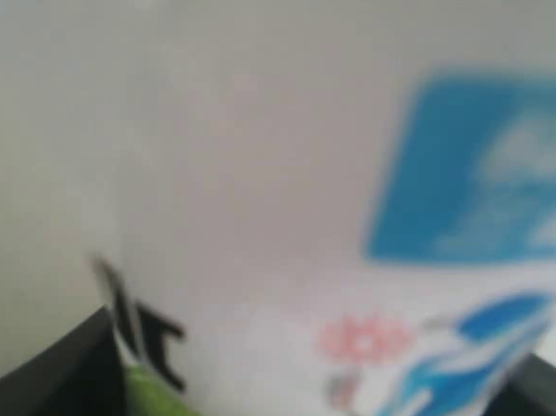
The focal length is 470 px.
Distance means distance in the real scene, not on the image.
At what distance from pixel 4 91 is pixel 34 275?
97 millimetres

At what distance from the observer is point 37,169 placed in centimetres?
18.2

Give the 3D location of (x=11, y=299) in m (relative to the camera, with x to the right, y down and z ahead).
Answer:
(-0.081, 0.028, 0.145)

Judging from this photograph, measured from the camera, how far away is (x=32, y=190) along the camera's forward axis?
0.17 m

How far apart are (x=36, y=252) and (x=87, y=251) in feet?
0.05

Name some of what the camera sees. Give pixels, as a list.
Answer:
- blurred label (418, 207)

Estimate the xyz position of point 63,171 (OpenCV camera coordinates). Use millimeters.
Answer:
(-83, -14, 184)

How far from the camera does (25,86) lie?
0.672 ft

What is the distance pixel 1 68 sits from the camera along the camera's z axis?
8.14 inches

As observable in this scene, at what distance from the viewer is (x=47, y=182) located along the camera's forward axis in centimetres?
17.8

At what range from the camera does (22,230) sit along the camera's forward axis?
0.532 ft

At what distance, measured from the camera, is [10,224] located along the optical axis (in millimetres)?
163

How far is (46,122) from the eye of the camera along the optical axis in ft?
0.65
